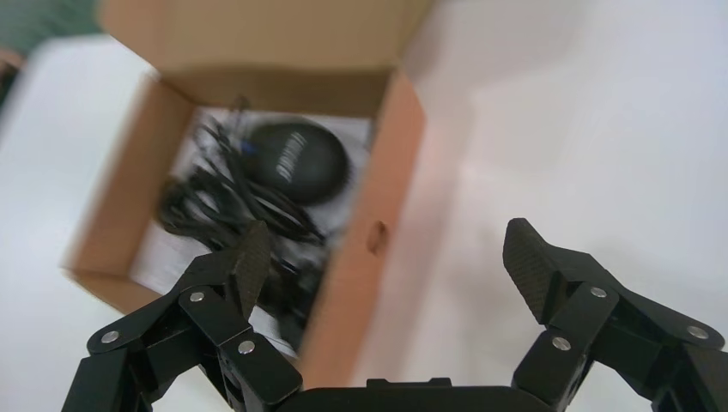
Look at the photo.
larger camera distance point 469,348 or point 323,221: Point 323,221.
larger camera distance point 680,219 or point 69,302: Point 69,302.
larger camera distance point 706,227 or point 549,103: Point 549,103.
dist point 323,221 to point 680,219: 25.4 cm.
point 643,86 range from camera: 27.0 cm.
real distance point 469,348 to point 706,227: 17.1 cm.
